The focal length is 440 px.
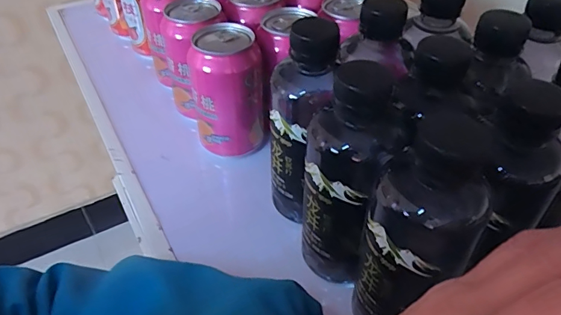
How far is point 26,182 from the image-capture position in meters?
1.159

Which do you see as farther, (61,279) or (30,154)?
(30,154)

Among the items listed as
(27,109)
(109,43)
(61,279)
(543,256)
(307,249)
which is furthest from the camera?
(27,109)

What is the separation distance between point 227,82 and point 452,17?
183 millimetres

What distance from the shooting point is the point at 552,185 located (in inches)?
9.49

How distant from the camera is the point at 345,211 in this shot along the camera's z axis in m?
0.275

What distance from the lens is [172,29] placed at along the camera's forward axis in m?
0.410

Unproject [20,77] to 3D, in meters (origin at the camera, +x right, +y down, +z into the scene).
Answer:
(-0.568, -0.175, 0.974)

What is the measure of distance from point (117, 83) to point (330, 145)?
0.531 meters

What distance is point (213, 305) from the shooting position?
0.759 feet

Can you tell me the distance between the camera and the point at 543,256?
162mm

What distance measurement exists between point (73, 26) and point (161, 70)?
266mm

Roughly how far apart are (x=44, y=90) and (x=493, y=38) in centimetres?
99.1

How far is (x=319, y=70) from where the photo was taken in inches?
11.40

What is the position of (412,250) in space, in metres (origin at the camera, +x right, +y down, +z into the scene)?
(0.066, 0.047, 0.225)

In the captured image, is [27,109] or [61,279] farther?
[27,109]

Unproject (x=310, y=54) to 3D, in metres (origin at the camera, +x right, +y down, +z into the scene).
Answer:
(0.019, -0.065, 0.282)

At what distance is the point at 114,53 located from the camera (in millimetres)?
659

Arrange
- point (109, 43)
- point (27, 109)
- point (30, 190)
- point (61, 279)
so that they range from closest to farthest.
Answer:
point (61, 279), point (109, 43), point (27, 109), point (30, 190)

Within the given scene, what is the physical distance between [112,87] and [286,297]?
0.570 meters

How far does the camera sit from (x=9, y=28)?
92.1 cm

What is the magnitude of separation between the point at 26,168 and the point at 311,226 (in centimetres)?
106.8
